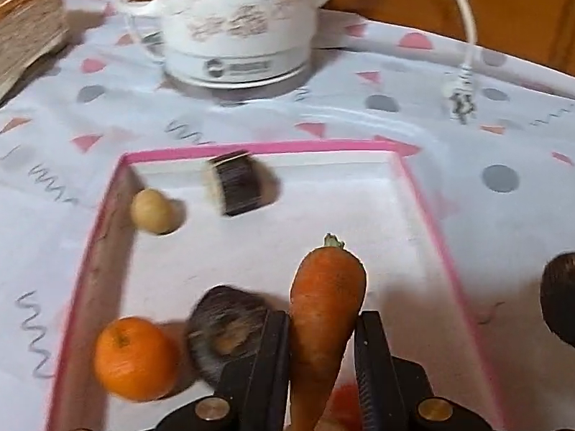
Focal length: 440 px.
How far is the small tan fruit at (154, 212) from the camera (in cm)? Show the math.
Real size ≈ 2.6 cm
Endpoints: (154, 189), (154, 233)
Size in the image = 233 − 189 = 44 px
Distance from the camera = focal length × real size / size in the image = 440 × 2.6 / 44 = 26.0 cm
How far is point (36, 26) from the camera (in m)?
0.385
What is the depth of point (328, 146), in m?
0.290
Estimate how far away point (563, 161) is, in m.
0.346
